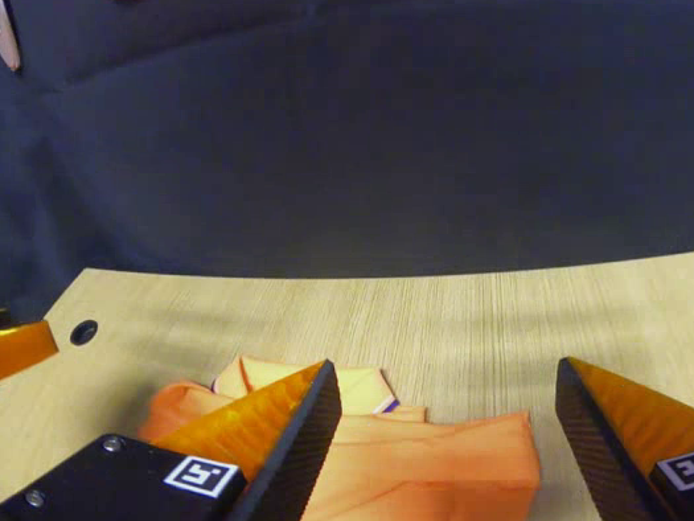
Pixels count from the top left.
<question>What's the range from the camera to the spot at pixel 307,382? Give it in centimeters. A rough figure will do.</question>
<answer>14 centimeters.</answer>
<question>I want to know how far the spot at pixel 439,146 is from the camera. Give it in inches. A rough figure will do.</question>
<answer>12 inches.</answer>
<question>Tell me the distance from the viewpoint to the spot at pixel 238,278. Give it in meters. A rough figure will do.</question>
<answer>0.52 meters.</answer>
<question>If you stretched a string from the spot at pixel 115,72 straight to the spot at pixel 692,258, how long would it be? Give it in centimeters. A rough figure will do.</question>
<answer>60 centimeters.</answer>
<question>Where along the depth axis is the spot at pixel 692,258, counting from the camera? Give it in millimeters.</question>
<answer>322 millimeters.</answer>
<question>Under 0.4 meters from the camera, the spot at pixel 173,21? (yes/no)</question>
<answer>Yes.</answer>
